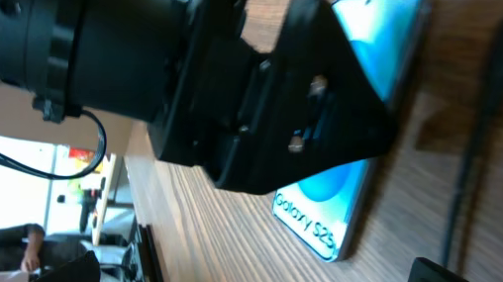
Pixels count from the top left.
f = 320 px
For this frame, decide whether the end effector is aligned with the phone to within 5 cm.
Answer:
No
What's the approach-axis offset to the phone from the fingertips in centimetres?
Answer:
About 11 cm
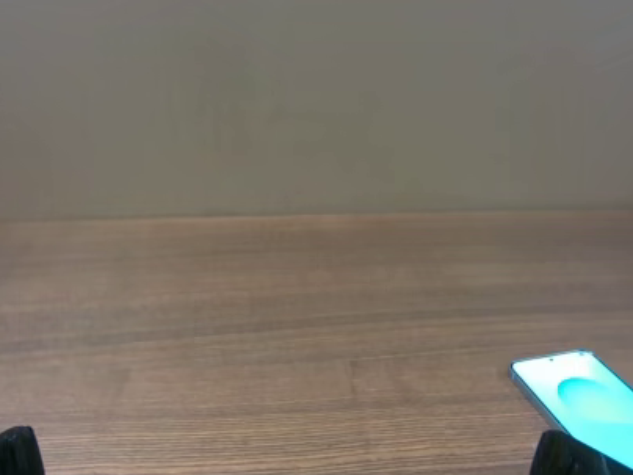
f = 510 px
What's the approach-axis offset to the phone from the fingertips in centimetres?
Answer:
About 20 cm
